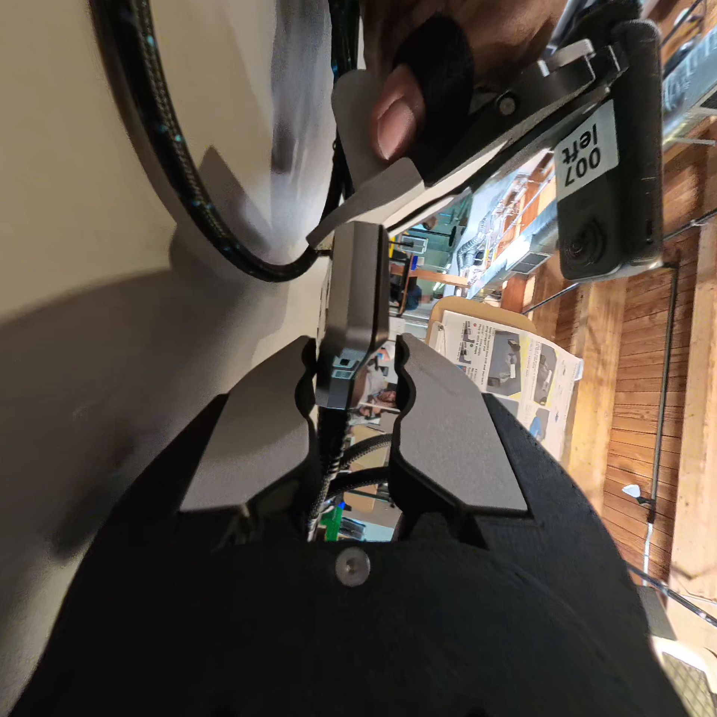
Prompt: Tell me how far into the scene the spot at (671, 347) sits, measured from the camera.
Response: 2585mm

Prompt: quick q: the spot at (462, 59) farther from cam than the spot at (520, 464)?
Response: yes

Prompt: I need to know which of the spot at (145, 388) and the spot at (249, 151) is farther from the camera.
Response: the spot at (249, 151)

